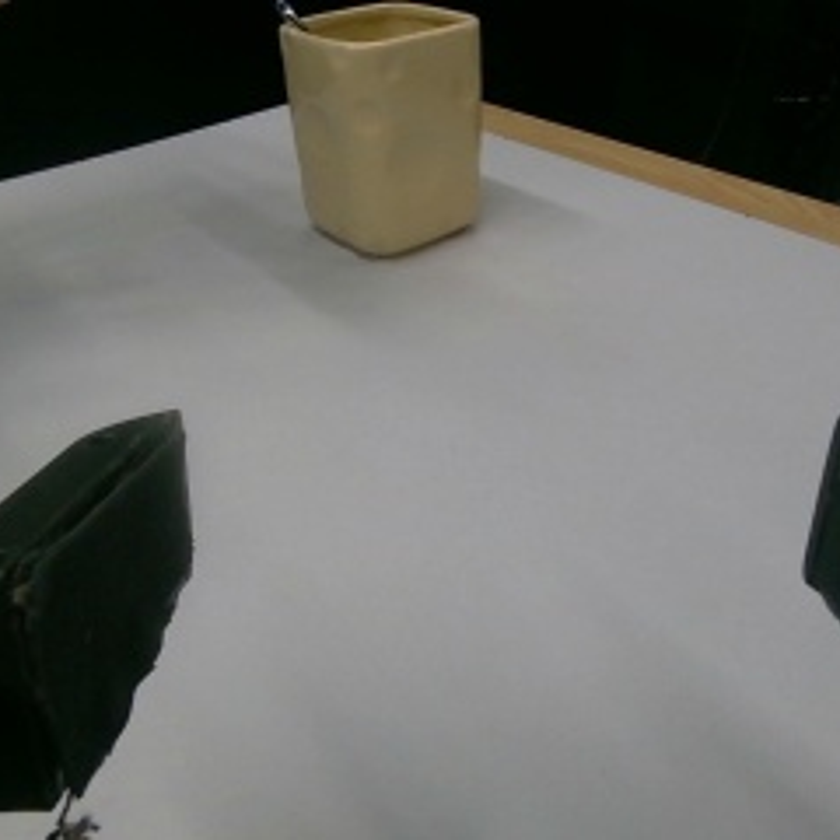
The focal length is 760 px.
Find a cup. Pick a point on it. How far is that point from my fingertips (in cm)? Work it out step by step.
Where the fingertips would meet: at (482, 463), depth ≈ 11.2 cm
Cup: at (383, 57), depth ≈ 34.6 cm
Forward = object depth - fingertip depth = 34.6 - 11.2 = 23.4 cm
Right of the fingertips ≈ -2.7 cm
Down from the fingertips ≈ -17.2 cm
Distance = √(forward² + right² + down²) = √(23.4² + (-2.7)² + (-17.2)²) = 29.2 cm
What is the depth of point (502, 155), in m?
0.53
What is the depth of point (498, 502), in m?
0.27
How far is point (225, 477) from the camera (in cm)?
28.4
